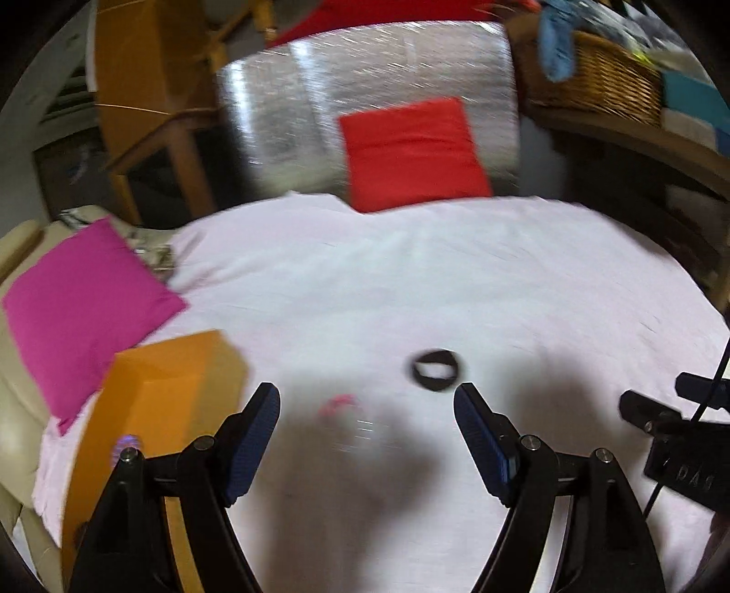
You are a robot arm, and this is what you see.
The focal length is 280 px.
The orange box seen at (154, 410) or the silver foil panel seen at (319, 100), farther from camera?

silver foil panel

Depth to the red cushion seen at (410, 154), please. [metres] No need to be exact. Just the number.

0.69

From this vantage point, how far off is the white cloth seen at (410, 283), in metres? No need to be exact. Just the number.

0.36

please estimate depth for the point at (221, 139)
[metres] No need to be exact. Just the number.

0.78

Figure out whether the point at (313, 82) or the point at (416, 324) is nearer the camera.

point at (416, 324)

